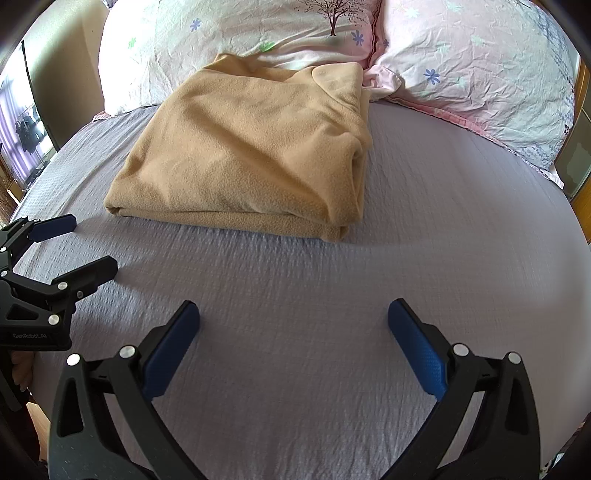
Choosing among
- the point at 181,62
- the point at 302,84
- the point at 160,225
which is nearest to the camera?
the point at 160,225

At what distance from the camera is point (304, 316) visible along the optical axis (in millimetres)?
108

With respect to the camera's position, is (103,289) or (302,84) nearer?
(103,289)

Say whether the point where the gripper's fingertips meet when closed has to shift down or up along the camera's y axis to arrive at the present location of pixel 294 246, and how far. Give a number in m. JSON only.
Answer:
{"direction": "up", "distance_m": 0.033}

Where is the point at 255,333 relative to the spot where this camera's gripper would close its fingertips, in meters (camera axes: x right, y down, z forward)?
(-0.020, 0.008, -0.026)

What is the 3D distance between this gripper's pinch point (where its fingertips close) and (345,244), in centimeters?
4.5

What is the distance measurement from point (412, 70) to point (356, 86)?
163mm

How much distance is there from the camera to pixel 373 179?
0.163 m

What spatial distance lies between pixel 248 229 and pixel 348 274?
6.2cm

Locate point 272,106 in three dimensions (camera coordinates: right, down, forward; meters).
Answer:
(-0.017, -0.101, 0.148)

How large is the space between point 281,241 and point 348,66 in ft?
0.694

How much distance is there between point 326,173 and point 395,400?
11.7cm

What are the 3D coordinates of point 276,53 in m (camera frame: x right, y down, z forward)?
(-0.024, -0.251, 0.226)

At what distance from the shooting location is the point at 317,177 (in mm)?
108

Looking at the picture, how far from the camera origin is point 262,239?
136 millimetres

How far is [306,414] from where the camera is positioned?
8.1 cm

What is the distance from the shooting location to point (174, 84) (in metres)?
0.251

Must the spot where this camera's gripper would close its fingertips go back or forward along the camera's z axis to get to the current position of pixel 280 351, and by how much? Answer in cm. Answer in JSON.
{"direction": "back", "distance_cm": 3.1}

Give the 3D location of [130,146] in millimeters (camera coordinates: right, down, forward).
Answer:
(-215, -125, 222)

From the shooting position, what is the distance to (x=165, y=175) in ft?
0.418

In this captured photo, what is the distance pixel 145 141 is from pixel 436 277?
0.242m

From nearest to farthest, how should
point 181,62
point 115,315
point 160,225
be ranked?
point 115,315 → point 160,225 → point 181,62

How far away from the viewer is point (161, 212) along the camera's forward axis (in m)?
0.134

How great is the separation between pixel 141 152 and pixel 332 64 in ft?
0.727

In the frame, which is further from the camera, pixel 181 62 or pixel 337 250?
pixel 181 62

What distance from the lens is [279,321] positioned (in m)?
0.107
